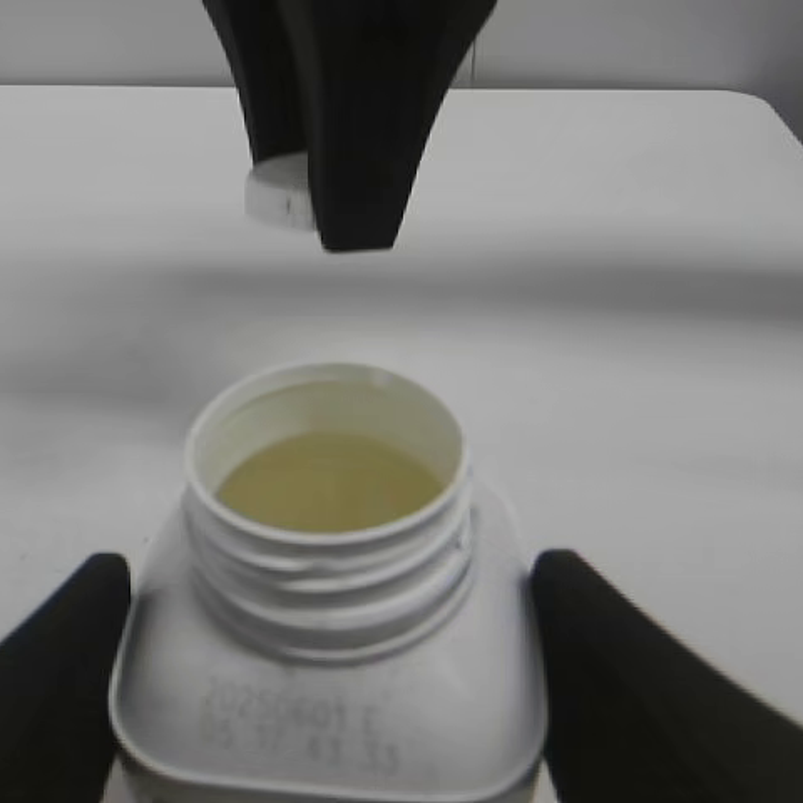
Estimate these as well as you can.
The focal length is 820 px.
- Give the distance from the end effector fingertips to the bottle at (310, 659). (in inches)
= 1.1
